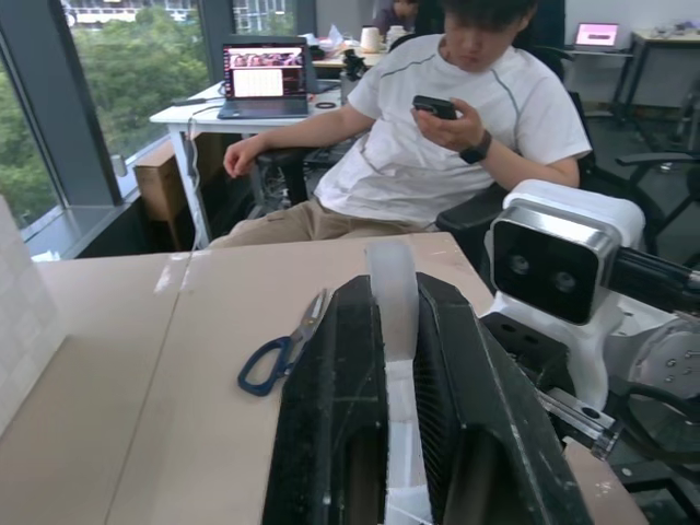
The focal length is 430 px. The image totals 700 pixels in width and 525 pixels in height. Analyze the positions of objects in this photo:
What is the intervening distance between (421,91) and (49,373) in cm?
86.1

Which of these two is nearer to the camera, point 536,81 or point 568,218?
point 568,218

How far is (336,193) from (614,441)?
3.106 ft

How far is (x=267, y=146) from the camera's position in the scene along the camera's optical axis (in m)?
1.102

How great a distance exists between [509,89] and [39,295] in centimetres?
91.0

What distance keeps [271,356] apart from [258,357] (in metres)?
0.012

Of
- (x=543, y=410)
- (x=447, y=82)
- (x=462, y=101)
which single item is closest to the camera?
(x=543, y=410)

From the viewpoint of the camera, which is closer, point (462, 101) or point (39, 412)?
point (39, 412)

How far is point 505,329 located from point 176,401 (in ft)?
0.965

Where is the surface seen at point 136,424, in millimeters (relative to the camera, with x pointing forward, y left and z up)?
(343, 172, -129)

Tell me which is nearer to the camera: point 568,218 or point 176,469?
point 568,218

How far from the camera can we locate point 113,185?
1490 mm

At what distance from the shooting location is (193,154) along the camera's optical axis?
4.956 feet

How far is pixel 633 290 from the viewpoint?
0.486 feet

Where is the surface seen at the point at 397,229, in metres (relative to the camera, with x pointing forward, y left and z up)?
(0.979, -0.107, 0.080)

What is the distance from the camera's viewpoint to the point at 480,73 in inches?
36.16

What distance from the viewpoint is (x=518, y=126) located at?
3.065 feet

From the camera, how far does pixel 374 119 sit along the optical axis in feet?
3.484

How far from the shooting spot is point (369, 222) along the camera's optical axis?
3.281ft

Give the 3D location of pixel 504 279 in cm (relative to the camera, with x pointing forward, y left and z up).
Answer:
(17.5, -6.3, -0.6)

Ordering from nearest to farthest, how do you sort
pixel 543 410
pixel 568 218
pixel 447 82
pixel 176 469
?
pixel 543 410, pixel 568 218, pixel 176 469, pixel 447 82

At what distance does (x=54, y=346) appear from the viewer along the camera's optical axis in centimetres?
40.6

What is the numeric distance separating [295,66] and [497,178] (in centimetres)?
97.2
